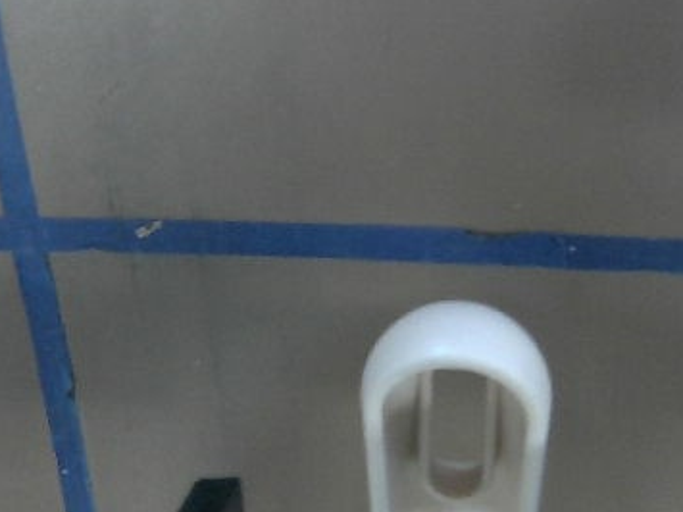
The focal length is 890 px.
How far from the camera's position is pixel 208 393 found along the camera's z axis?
262 mm

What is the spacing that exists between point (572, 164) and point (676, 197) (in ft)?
0.091

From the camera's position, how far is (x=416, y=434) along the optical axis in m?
0.236

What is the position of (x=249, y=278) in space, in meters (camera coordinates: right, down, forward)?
(-0.025, 0.006, 0.249)

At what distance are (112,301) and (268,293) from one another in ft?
0.149

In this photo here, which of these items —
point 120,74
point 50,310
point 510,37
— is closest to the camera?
point 510,37

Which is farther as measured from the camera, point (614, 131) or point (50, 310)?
point (50, 310)

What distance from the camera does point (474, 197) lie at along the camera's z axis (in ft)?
0.755

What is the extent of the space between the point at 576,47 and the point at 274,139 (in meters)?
0.080

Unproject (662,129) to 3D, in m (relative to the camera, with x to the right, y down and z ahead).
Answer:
(0.080, -0.032, 0.216)

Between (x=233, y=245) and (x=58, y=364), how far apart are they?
67 mm

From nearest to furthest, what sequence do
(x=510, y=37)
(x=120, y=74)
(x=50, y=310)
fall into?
1. (x=510, y=37)
2. (x=120, y=74)
3. (x=50, y=310)

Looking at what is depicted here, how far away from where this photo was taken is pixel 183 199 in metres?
0.246

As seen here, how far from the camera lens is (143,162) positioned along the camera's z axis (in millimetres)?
245

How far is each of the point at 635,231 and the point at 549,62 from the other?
4.9 cm

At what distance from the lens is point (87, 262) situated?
257 millimetres

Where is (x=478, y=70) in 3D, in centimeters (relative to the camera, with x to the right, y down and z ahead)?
(3.4, -4.6, 22.1)

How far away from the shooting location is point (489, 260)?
0.234 metres

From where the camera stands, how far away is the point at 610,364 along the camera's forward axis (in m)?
0.236

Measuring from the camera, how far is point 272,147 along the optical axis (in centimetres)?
23.7

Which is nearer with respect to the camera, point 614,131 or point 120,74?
point 614,131

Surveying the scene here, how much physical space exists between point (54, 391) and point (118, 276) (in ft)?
0.143

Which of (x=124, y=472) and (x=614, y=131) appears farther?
(x=124, y=472)
